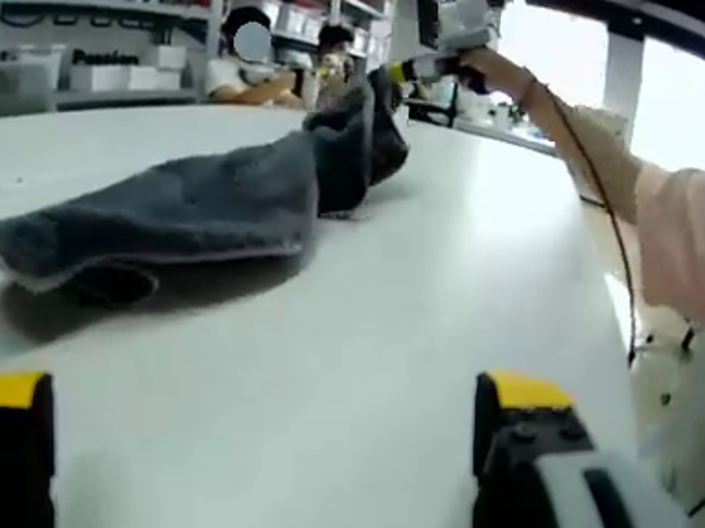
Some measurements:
[request] Quick check: how far is the table at (x=254, y=495) from the towel at (x=190, y=210) in inches? Roughly is fine.
[reply] ~8 in.
[request] For this image, is pixel (x=418, y=229) less than 20 in away from the camera? Write 1 for yes and 0 for no.
[reply] 1
[request] How far does the camera sit from the table at (x=254, y=495) in inches? Roughly is fine.
[reply] ~5 in.
[request] Is the towel at (x=190, y=210) at a shallower depth than pixel (x=35, y=107)? Write 1 for yes and 0 for no.
[reply] 1
[request] Say the depth of pixel (x=21, y=74). Give it in inches. Roughly is fine.
[reply] ~33 in.
[request] In this picture, how far from the camera is pixel (x=553, y=300) in inches? Roughly is fine.
[reply] ~12 in.
